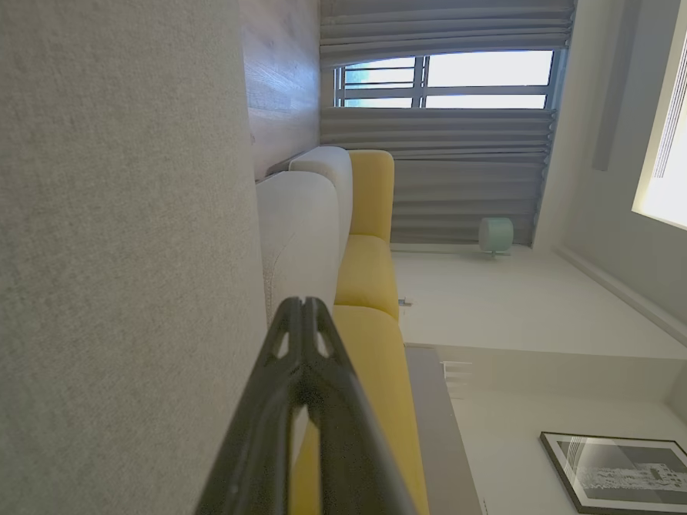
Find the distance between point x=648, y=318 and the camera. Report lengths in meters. About 2.438 meters from the camera.
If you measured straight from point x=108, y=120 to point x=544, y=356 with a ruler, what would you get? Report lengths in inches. Best guess: 90.4 inches.
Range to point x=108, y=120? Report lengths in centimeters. Point x=108, y=120 sits about 14.5 centimeters away.
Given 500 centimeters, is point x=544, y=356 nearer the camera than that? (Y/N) Y.
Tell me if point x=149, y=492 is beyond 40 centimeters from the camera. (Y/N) N.
